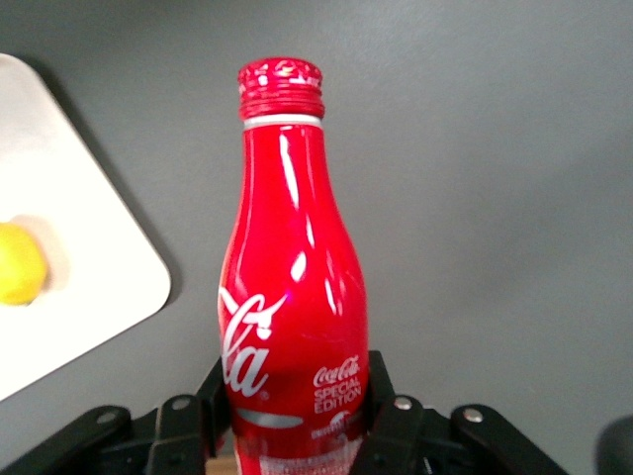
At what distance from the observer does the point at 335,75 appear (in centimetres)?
34.4

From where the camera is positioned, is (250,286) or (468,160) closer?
(250,286)

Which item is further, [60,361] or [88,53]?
[60,361]

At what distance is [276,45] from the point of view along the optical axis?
1.113 feet

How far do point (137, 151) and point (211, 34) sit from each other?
0.415 ft

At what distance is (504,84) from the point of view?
0.34m

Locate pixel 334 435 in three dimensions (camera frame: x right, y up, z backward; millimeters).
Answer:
(4, -61, -117)

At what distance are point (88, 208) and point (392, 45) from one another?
32.2 centimetres

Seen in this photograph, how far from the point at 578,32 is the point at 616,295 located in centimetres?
25.5

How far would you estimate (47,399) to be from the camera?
0.40 metres

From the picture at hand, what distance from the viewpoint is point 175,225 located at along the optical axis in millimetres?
368

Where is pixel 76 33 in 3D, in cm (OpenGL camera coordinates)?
(-21.9, 18.3, -33.7)

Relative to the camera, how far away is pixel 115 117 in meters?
0.35

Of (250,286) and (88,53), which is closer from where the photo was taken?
(250,286)

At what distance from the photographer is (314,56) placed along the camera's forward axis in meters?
0.34

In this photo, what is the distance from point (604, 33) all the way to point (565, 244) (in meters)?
0.19

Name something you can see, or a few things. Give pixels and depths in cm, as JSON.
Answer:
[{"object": "bottle", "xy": [289, 277], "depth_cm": 10.9}]

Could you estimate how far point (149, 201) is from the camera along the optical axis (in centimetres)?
36.4
